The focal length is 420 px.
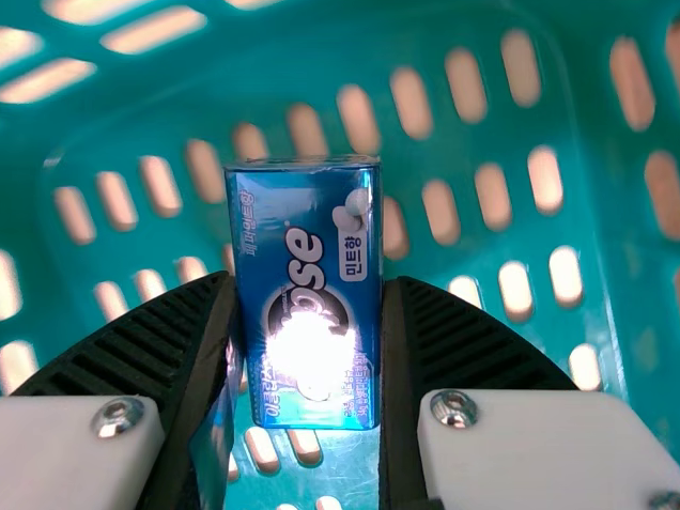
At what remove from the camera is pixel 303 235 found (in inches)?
4.12

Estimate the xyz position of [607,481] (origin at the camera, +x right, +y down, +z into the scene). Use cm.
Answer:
(3.6, 3.0, 5.6)

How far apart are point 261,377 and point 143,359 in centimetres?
3.9

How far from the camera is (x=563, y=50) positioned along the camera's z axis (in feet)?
0.439

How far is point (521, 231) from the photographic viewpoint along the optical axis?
15.1 centimetres

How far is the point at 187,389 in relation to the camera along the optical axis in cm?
7.9

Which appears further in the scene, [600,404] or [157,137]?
[157,137]

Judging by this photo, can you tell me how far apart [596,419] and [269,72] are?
0.446ft

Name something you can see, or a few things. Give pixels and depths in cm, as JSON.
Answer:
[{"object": "blue box", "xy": [310, 293], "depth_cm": 10.9}]

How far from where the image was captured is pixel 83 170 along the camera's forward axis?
0.155 metres

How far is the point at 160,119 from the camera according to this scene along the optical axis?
0.492 feet

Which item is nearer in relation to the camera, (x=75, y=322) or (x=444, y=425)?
(x=444, y=425)

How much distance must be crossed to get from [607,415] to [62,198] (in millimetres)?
181

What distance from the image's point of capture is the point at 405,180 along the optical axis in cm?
14.9

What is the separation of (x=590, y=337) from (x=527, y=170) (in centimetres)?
6.9

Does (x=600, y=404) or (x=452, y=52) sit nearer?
(x=600, y=404)

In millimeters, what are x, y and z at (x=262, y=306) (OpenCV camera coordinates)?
(-21, 14, 111)

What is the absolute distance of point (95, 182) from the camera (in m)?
0.156
